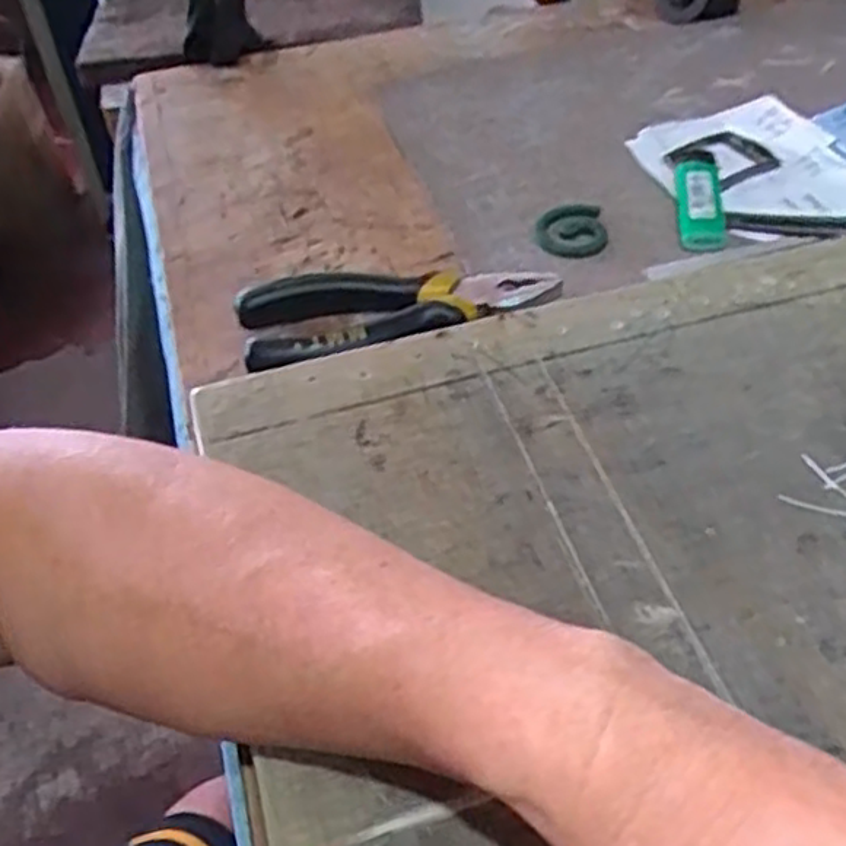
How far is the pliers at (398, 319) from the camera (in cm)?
44.4
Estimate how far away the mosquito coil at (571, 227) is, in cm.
49.9
